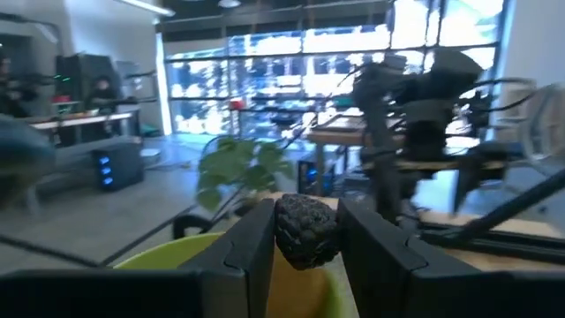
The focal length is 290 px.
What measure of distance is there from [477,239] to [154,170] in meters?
3.88

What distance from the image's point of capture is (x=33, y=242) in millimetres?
2104

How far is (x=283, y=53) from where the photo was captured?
401.1 centimetres

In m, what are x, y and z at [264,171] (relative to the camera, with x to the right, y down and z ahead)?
(-0.036, 0.018, 0.510)

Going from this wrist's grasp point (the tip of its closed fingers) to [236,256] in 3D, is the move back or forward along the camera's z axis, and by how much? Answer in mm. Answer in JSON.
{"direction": "back", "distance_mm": 47}

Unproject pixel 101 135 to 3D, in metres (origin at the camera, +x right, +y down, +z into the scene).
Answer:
(-2.036, -0.291, 3.166)

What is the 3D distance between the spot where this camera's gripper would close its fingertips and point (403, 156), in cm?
33.8

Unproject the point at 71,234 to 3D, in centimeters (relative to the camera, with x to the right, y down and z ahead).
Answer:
(-166.5, 57.1, 221.7)

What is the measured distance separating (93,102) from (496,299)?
3877 millimetres

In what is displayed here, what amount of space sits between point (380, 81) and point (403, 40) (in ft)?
11.12

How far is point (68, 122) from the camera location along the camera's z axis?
262.2 centimetres

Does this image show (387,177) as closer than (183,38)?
Yes

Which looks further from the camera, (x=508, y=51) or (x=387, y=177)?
(x=508, y=51)

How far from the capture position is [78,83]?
3106mm

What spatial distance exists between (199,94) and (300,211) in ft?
15.65

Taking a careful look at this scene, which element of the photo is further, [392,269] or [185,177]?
[185,177]

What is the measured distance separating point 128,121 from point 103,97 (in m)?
0.37

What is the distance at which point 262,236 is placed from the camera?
0.07 m

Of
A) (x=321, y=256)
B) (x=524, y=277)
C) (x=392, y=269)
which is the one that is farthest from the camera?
(x=321, y=256)

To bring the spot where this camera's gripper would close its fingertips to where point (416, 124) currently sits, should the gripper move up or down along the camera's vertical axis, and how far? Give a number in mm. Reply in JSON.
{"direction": "up", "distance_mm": 69}

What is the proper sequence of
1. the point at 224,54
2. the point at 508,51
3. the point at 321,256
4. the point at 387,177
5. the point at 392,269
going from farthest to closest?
the point at 224,54
the point at 508,51
the point at 387,177
the point at 321,256
the point at 392,269

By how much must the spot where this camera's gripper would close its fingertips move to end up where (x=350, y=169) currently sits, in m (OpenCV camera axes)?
(0.692, 0.060, 2.915)

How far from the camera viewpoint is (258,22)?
159.03 inches

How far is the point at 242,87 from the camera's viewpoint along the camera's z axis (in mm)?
4310

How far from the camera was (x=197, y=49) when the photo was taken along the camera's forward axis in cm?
443.0

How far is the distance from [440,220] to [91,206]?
3.06m

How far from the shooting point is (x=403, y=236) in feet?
0.24
